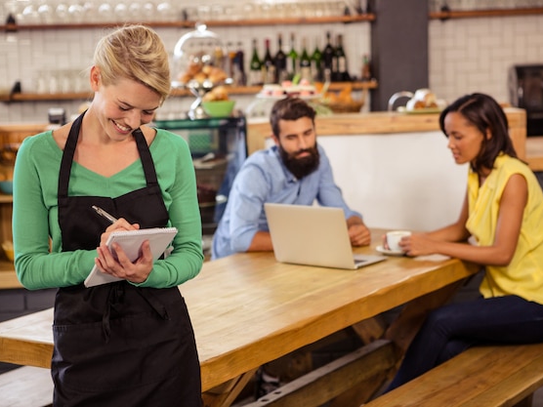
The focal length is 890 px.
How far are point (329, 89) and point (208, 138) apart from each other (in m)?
3.38

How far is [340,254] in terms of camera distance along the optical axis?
3.31 m

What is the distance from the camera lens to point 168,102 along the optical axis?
8357 millimetres

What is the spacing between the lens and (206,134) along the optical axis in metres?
4.58

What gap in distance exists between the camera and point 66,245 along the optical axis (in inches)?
81.8

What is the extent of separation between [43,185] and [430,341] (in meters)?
2.03

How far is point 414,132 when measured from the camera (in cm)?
496

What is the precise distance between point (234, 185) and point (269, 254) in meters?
0.40

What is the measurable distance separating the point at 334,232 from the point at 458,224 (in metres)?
0.90

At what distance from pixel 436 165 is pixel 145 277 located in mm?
3257

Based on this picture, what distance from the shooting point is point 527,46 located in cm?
838

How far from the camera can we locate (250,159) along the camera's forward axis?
396 centimetres

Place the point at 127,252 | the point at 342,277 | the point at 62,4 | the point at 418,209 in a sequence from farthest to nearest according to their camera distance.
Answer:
the point at 62,4
the point at 418,209
the point at 342,277
the point at 127,252

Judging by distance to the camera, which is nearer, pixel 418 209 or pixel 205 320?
pixel 205 320

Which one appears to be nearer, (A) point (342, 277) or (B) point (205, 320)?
(B) point (205, 320)

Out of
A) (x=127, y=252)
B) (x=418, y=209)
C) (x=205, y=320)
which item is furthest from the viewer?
(x=418, y=209)

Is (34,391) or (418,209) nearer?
(34,391)

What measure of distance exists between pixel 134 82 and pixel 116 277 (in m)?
0.44

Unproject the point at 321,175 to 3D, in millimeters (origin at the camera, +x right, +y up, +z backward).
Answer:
(235, 133, -4154)

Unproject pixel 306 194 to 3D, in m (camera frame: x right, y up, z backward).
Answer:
(0.16, 0.04, -4.07)

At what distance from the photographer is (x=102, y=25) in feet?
25.7

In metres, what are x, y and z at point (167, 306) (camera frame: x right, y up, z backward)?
(-0.25, -0.25, -2.12)

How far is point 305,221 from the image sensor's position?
3317 mm
